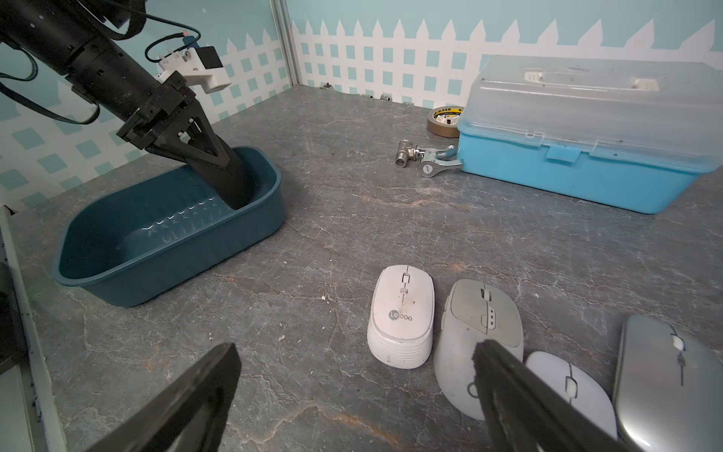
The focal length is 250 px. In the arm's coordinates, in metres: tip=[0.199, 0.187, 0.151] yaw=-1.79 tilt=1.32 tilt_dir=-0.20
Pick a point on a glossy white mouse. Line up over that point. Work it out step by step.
Glossy white mouse: pixel (403, 300)
Spot straight below the gripper: (374, 447)
Offset right in the image ~ 0.032 m
Offset up in the image ~ 0.093 m
Image right, in the arm's axes = (cos(yaw), sin(yaw)) = (cos(-1.79), sin(-1.79)) = (-0.217, -0.976)
Image up, in the arm's axes = (-sin(yaw), cos(yaw)) = (0.976, -0.217)
Move = offset right * image right + offset up * image up = 0.032 * (-0.217, -0.976) + 0.093 * (0.976, -0.217) = (0.084, -0.051) m
New position = tip + move = (0.199, 0.187) + (0.084, -0.051) = (0.283, 0.136) m
Length of the move = sqrt(0.084**2 + (-0.051)**2) = 0.098 m
Lined up before the move (within 0.02 m)? 0.098 >= 0.02, so no
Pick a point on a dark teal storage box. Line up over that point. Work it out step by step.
Dark teal storage box: pixel (162, 229)
Spot straight below the gripper: (374, 447)
Offset right in the image ~ -0.312 m
Offset up in the image ~ 0.240 m
Image right, in the arm's axes = (cos(yaw), sin(yaw)) = (cos(-1.79), sin(-1.79)) = (-0.217, -0.976)
Image up, in the arm's axes = (-sin(yaw), cos(yaw)) = (0.976, -0.217)
Move = offset right * image right + offset up * image up = -0.312 * (-0.217, -0.976) + 0.240 * (0.976, -0.217) = (0.302, 0.252) m
New position = tip + move = (0.199, 0.187) + (0.302, 0.252) = (0.501, 0.439) m
Length of the move = sqrt(0.302**2 + 0.252**2) = 0.393 m
Lined up before the move (within 0.02 m)? 0.393 >= 0.02, so no
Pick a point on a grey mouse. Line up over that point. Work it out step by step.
Grey mouse: pixel (651, 364)
Spot straight below the gripper: (374, 447)
Offset right in the image ~ 0.220 m
Offset up in the image ~ 0.043 m
Image right, in the arm's axes = (cos(yaw), sin(yaw)) = (cos(-1.79), sin(-1.79)) = (-0.217, -0.976)
Image up, in the arm's axes = (-sin(yaw), cos(yaw)) = (0.976, -0.217)
Move = offset right * image right + offset up * image up = 0.220 * (-0.217, -0.976) + 0.043 * (0.976, -0.217) = (-0.006, -0.224) m
New position = tip + move = (0.199, 0.187) + (-0.006, -0.224) = (0.193, -0.037) m
Length of the move = sqrt((-0.006)**2 + (-0.224)**2) = 0.224 m
Lined up before the move (within 0.02 m)? 0.224 >= 0.02, so no
